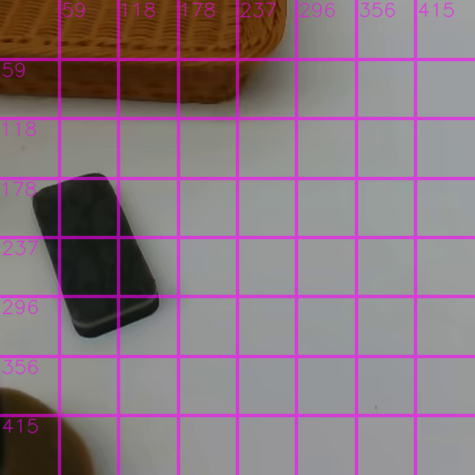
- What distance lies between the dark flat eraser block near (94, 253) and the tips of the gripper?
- 0.342 m
